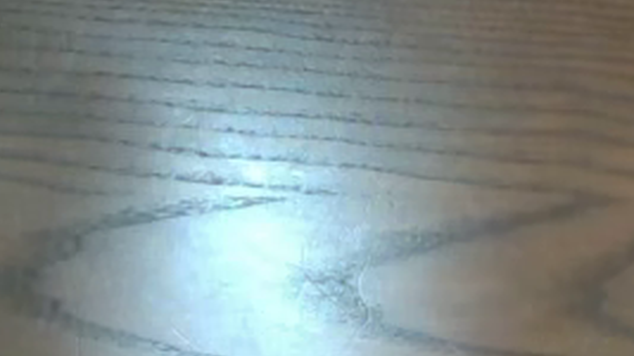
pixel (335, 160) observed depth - 25.6 cm
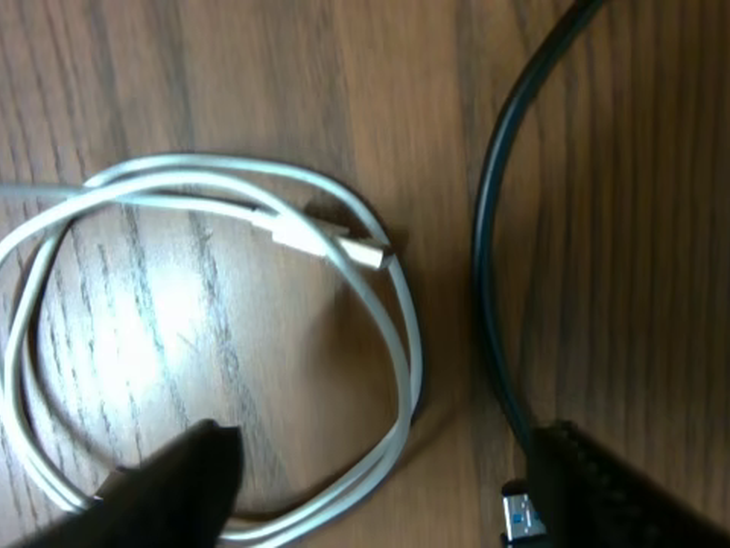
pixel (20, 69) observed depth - 12.0 cm
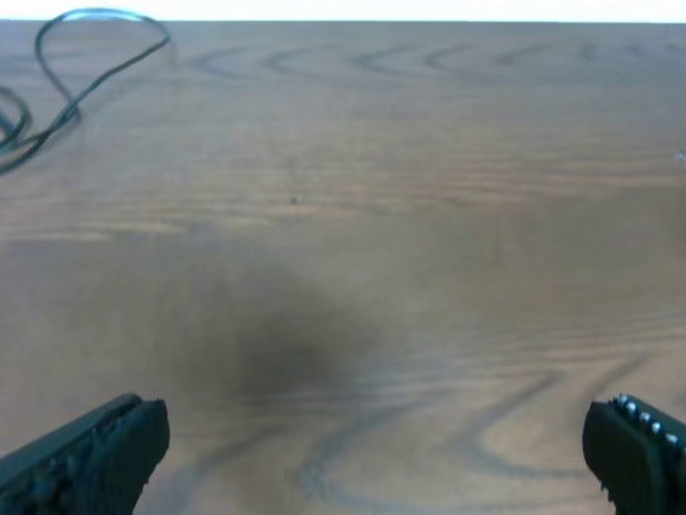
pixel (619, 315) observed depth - 39.1 cm
